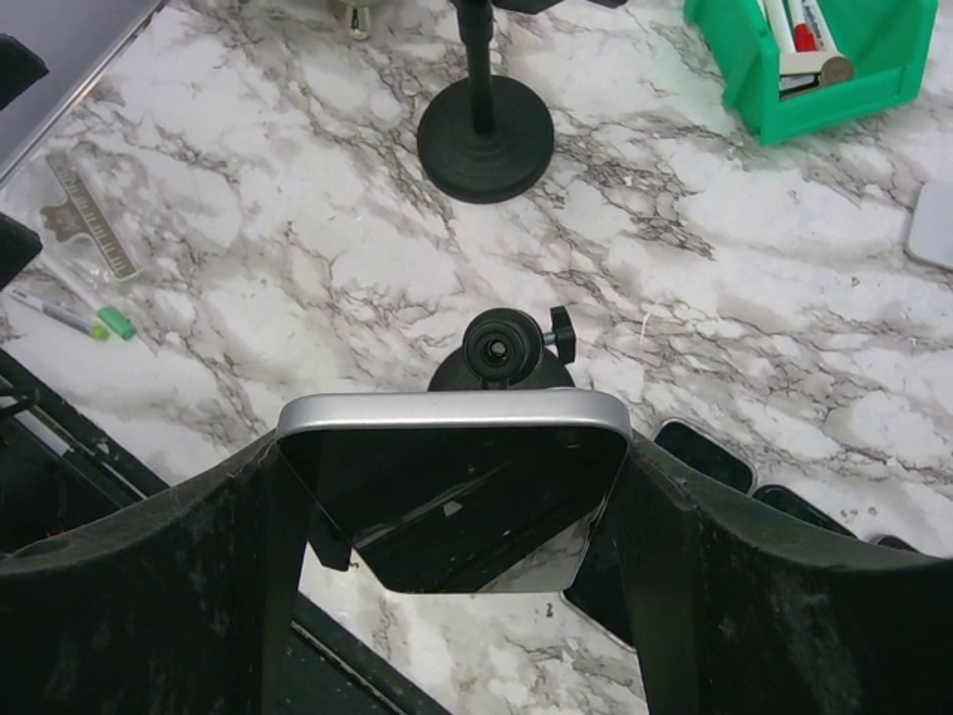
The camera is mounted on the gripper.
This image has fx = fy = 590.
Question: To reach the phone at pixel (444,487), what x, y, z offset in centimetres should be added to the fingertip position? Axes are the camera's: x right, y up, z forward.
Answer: (-0.2, -0.8, -2.1)

